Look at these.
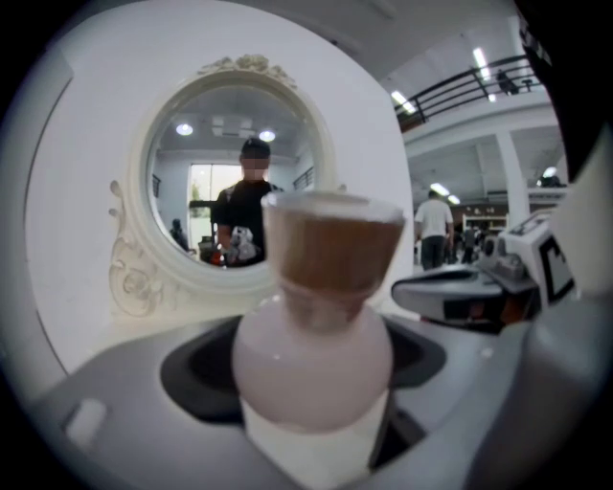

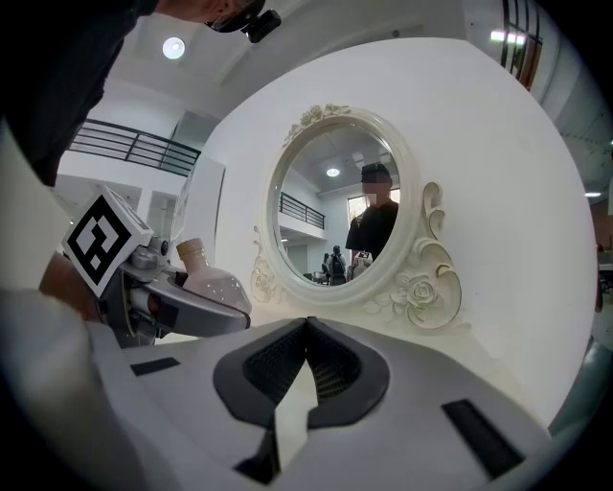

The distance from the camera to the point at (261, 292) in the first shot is 324mm.
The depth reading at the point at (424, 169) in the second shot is 250mm.
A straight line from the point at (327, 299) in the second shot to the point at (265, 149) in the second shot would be 789mm long.
